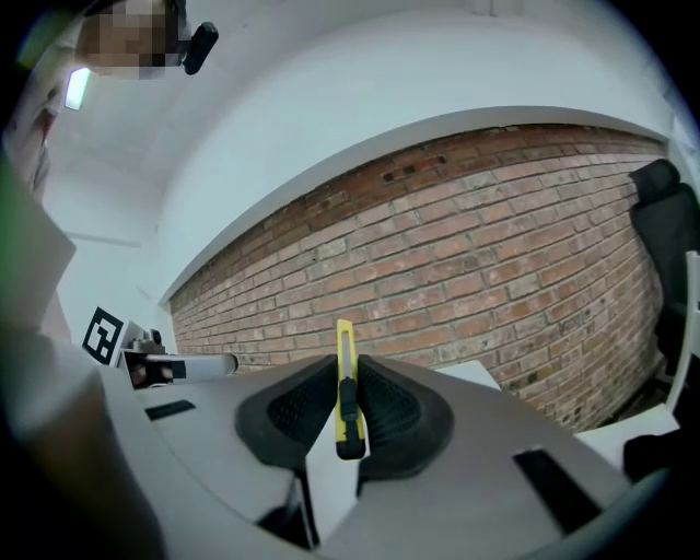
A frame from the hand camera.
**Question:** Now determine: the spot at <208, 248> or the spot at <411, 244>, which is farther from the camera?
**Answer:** spot at <208, 248>

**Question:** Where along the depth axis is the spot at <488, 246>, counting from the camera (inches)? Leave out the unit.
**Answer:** 15.2

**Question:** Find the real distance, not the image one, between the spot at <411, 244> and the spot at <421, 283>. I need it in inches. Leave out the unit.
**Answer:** 4.7

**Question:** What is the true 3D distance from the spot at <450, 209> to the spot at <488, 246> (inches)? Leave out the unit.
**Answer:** 6.1

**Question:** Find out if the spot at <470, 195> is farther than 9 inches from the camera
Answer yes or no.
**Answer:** yes

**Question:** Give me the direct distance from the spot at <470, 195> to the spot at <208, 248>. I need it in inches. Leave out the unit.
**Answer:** 44.1

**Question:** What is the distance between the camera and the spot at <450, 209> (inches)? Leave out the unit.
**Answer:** 16.9

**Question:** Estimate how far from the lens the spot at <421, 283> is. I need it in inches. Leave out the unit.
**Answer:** 17.7

